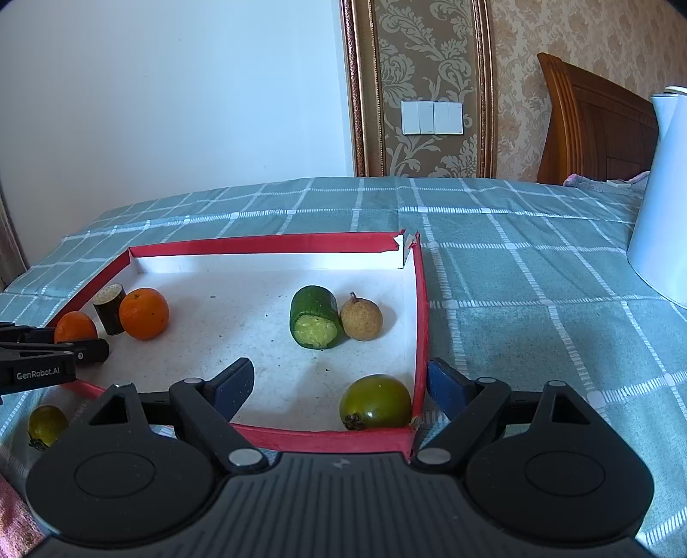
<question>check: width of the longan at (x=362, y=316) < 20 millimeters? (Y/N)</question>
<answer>N</answer>
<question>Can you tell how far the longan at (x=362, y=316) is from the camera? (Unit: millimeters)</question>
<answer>Roughly 205 millimeters.</answer>
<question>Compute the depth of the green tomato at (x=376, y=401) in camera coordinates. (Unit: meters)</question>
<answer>Estimated at 0.139 meters.</answer>
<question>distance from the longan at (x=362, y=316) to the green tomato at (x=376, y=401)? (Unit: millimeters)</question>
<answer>Roughly 73 millimeters.</answer>
